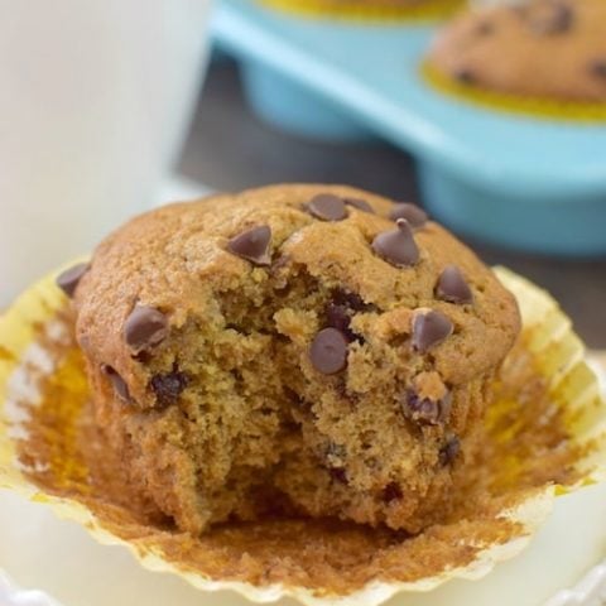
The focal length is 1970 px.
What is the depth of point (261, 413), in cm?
31.8
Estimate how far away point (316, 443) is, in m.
0.317
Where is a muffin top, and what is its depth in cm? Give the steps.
Location: (307, 241)
Opposite edges: (95, 260), (511, 298)
Apparent size = √((511 - 95)² + (298 - 260)²) = 418 px
Physical size ≈ 6.7 cm
Depth = focal length × physical size / apparent size = 1970 × 6.7 / 418 = 31.6 cm
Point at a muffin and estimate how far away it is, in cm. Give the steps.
Location: (291, 356)
Opposite edges: (78, 341), (499, 364)
Apparent size = √((499 - 78)² + (364 - 341)²) = 422 px
Physical size ≈ 6.6 cm
Depth = focal length × physical size / apparent size = 1970 × 6.6 / 422 = 30.8 cm
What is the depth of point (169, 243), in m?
0.319
